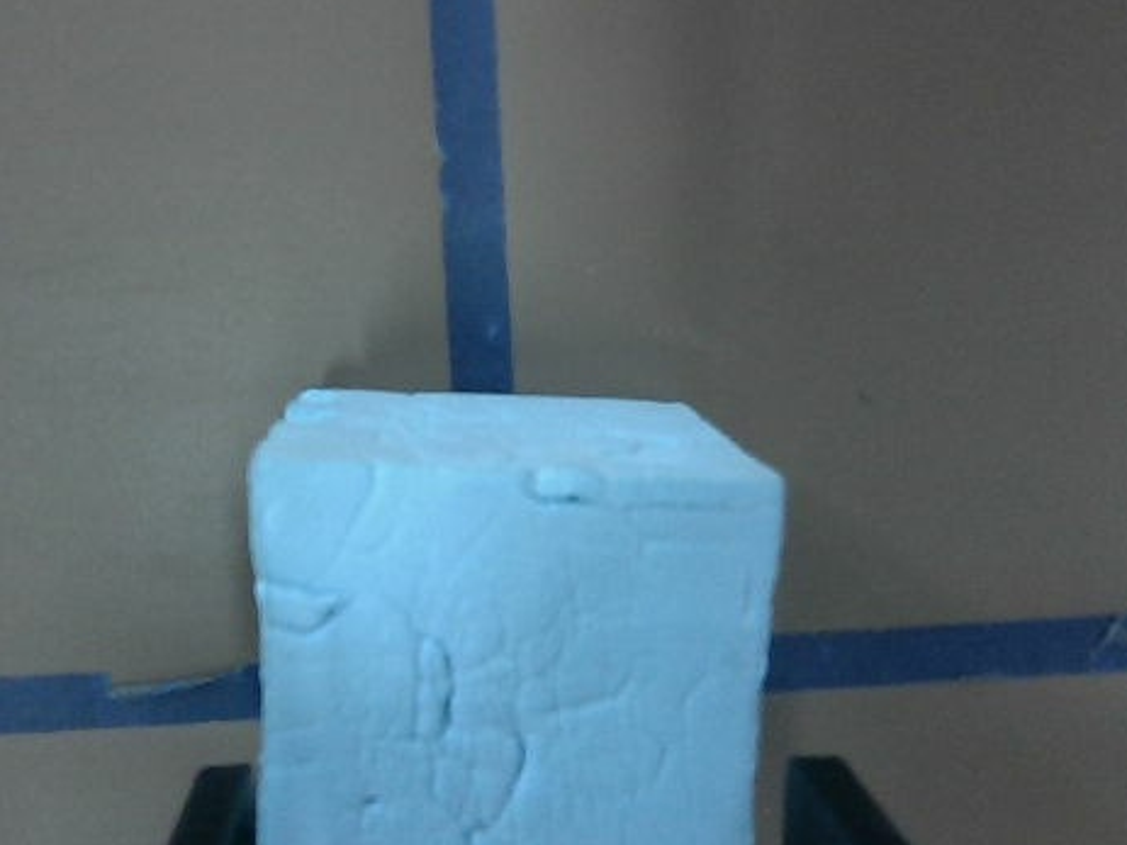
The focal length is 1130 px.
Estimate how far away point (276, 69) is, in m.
0.17
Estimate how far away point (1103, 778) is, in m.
0.19
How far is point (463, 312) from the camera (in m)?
0.18
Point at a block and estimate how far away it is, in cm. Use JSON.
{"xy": [512, 588], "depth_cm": 12.3}
